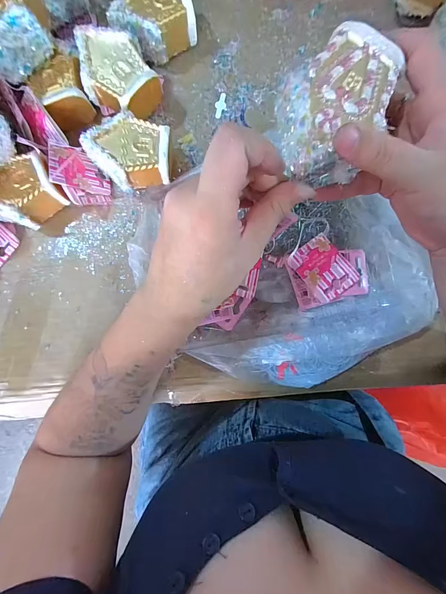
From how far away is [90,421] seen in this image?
0.264 metres

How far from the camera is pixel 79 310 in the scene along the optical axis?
34.0 centimetres

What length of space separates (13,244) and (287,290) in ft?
1.004

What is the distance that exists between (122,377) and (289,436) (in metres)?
0.242

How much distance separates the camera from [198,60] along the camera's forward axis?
1.150ft

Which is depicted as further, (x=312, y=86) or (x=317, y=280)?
(x=317, y=280)

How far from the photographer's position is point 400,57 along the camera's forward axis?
0.595 feet

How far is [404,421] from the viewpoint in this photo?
87.7cm

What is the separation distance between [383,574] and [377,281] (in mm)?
228

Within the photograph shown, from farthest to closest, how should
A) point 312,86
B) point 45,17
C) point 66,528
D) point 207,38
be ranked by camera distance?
point 207,38
point 45,17
point 66,528
point 312,86

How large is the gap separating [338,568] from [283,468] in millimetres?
64

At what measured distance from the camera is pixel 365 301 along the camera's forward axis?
1.025 feet

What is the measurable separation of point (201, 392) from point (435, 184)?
28.4cm

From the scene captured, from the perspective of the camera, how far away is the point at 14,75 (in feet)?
0.972

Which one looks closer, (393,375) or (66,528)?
(66,528)

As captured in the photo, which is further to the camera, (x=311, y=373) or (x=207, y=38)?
(x=207, y=38)

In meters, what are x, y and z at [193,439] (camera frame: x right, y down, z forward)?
(-0.041, 0.203, 0.437)

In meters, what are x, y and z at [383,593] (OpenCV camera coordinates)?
(0.089, 0.165, 0.170)

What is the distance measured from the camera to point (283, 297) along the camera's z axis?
1.062 ft

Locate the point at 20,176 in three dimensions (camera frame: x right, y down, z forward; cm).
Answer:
(-20.3, -12.1, 30.8)

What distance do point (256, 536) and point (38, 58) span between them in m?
0.451

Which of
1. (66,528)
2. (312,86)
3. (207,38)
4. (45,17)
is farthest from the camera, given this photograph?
(207,38)

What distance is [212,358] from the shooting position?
330 millimetres
